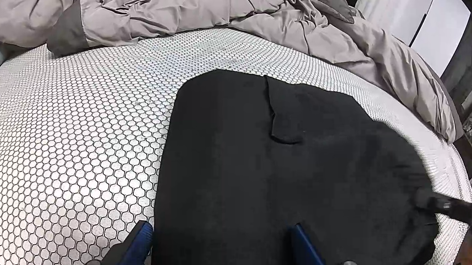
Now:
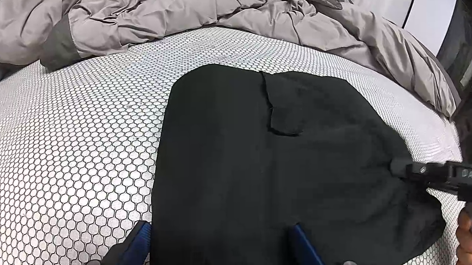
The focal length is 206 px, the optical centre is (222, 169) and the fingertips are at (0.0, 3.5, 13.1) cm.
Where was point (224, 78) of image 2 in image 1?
[233, 83]
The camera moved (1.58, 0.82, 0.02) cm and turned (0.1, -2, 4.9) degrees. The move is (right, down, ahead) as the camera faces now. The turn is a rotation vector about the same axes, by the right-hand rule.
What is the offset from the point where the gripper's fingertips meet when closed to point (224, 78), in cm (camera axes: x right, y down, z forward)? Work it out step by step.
In image 1: (233, 83)
Lens distortion: small
With the camera's turn undone = (233, 83) rotated by (-0.1, 2, -4.9) degrees = (233, 82)
Parallax in x = 233 − 224 = 9 px, too small to triangulate
Depth ≈ 21.4 cm
Right of the camera ≈ 0.2 cm
Down from the camera ≈ -10.2 cm
From the fingertips = (right, down, depth) − fingertips = (0.2, -10.2, 21.4) − (0.0, 3.5, 13.1) = (0.2, -13.7, 8.3) cm
If I closed now, would that point be between the fingertips? no
